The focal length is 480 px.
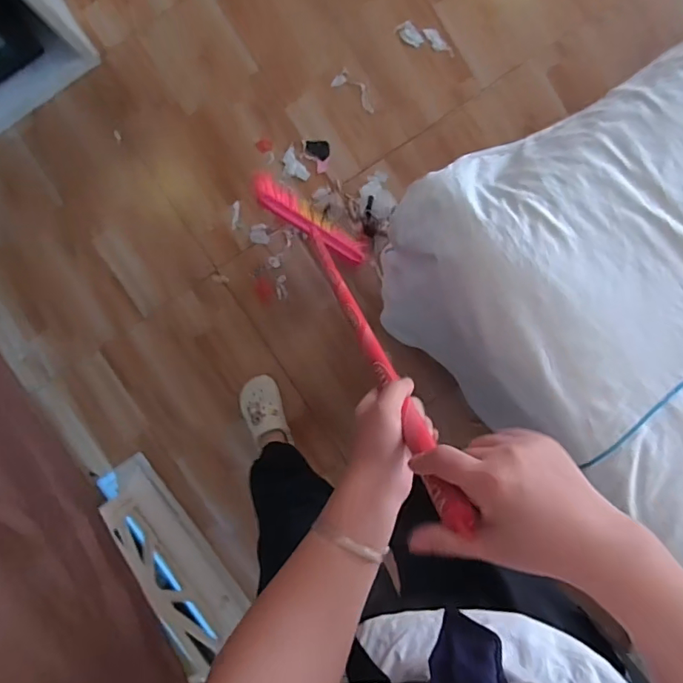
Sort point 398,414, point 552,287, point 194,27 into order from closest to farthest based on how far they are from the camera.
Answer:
point 398,414
point 552,287
point 194,27

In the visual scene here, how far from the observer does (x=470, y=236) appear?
725 mm

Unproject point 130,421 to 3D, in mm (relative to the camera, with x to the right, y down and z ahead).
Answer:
(-547, 206, 1246)

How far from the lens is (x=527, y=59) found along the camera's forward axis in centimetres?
120.3

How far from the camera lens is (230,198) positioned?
1.239 m

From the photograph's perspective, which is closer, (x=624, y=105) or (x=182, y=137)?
(x=624, y=105)

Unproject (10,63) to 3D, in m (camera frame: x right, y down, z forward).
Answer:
(-0.769, -0.645, 1.117)

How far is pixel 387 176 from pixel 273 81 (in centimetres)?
36.5

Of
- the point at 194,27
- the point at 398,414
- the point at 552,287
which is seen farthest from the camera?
the point at 194,27

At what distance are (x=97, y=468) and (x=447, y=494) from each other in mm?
1202

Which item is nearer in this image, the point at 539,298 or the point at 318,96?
the point at 539,298

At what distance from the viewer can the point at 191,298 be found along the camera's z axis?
1248 mm

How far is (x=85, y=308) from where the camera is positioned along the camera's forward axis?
1.235 meters

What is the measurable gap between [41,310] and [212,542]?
742 millimetres

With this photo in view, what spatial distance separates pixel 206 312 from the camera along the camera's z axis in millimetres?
1253

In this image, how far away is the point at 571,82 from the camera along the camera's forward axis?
3.901ft

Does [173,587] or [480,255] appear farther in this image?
[173,587]

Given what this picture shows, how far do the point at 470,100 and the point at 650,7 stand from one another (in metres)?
0.472

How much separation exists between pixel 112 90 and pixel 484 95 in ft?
3.040

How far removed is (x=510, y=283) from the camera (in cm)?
71.8

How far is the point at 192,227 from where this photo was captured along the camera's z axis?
4.075 ft

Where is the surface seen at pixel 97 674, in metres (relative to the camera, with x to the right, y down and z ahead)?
(-0.227, 0.309, 0.447)

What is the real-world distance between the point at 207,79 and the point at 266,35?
0.185 metres
